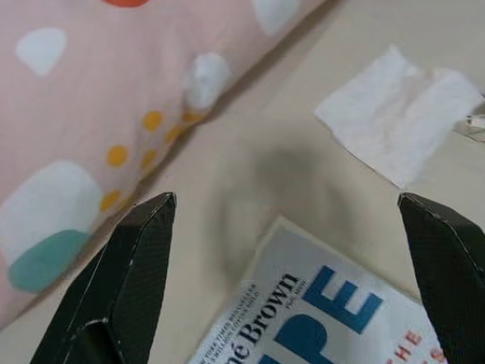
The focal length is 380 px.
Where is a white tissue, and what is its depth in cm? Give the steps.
Position in the image: (393, 114)
Endpoints: (360, 73), (440, 143)
Size in pixels = sqrt((440 - 360)**2 + (143 - 73)**2) = 106 px
True size ~ 8.4 cm
Depth = focal length * true size / size in pixels = 380 * 8.4 / 106 = 30.1 cm
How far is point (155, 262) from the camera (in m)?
0.09
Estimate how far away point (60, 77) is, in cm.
18.5
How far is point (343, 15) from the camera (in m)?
0.34
